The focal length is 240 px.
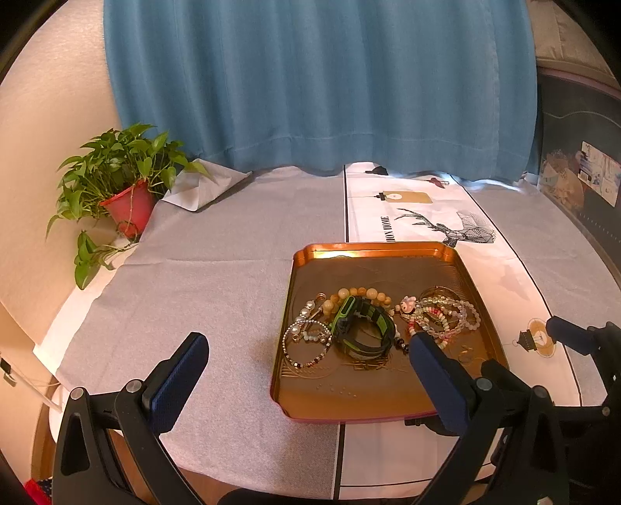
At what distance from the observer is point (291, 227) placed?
452 mm

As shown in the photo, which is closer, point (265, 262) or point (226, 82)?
point (265, 262)

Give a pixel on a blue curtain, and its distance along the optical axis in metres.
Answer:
(318, 78), 0.437 metres

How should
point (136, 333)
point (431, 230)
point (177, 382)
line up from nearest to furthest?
point (177, 382) < point (136, 333) < point (431, 230)

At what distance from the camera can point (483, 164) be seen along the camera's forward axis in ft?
1.524

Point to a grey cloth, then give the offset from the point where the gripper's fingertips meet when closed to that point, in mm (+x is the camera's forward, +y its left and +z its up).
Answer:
(214, 280), offset (231, 151, 9)

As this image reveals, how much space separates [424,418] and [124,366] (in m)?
0.380

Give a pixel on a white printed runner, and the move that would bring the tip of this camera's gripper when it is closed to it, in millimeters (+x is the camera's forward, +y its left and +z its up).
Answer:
[427,218], offset (296, -235, 125)

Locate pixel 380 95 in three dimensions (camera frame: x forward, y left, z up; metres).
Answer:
(0.465, -0.179, 0.417)

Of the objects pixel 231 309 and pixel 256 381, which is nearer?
pixel 256 381

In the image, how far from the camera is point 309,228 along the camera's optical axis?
0.440 meters

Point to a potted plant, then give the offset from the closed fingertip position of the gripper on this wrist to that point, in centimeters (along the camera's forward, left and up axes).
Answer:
[124,187], offset (30.1, 44.7, 22.1)

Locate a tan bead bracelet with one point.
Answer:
(361,293)

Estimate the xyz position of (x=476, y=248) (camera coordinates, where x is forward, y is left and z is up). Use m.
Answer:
(0.344, -0.293, 0.027)

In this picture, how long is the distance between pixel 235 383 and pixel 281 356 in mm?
62

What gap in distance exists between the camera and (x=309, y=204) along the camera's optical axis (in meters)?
0.510

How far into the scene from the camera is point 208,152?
569mm

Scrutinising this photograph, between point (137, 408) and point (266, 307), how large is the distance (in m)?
0.259

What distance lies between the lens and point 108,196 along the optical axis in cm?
40.8

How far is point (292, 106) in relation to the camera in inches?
20.90

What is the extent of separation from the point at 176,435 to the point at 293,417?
134 millimetres

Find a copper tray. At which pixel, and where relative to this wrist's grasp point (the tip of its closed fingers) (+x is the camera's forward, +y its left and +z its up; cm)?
(373,404), offset (6.6, -6.3, -10.1)

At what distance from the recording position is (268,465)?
0.520ft
